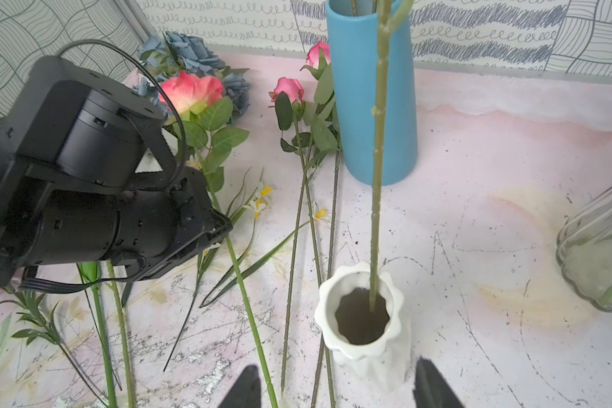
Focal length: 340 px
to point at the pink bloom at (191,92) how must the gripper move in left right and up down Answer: left by 15.3 cm, up by 1.6 cm
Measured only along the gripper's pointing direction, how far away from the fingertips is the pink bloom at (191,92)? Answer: ~29.4 cm
